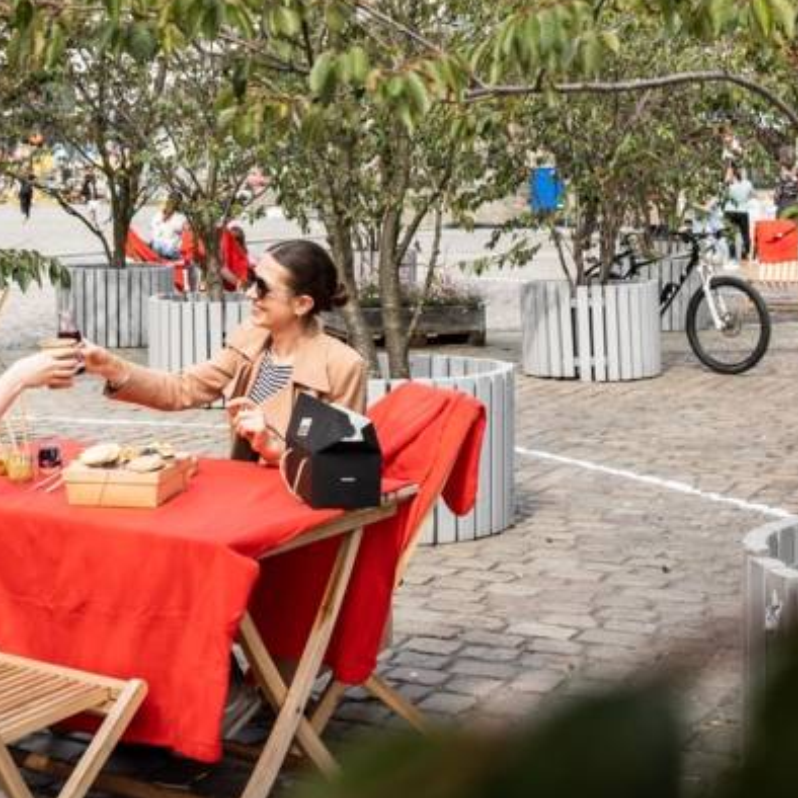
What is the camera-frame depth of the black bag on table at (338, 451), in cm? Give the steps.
Opposite edges: (321, 397), (321, 509)
Actual size across the line of sight ~ 29.0 cm
Apparent size = 509 - 397 = 112 px
Focal length ~ 1660 px
Depth = focal length * actual size / apparent size = 1660 * 29.0 / 112 = 429.8 cm
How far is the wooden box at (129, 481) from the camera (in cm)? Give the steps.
Opposite edges: (63, 480), (195, 473)
Actual size across the line of sight ~ 35.5 cm
Apparent size = sqrt((195 - 63)**2 + (480 - 473)**2) = 132 px
Depth = focal length * actual size / apparent size = 1660 * 35.5 / 132 = 446.4 cm
